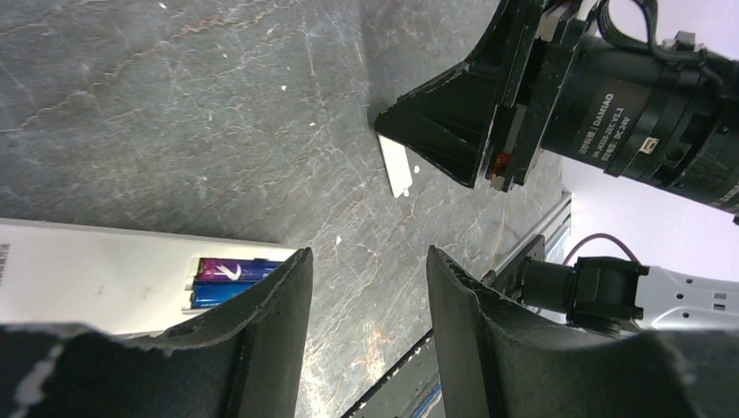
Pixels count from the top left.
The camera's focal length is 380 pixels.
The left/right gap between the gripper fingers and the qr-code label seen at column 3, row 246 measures 102 millimeters left.
